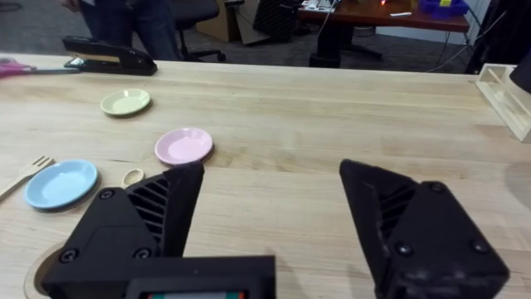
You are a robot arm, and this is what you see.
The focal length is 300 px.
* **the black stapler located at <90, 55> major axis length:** 16.4 centimeters
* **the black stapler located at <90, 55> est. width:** 5.7 centimeters
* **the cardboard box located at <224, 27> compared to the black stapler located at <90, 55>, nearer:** the black stapler
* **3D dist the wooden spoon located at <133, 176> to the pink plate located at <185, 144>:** 8.1 centimeters
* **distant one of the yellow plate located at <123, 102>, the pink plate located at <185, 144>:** the yellow plate
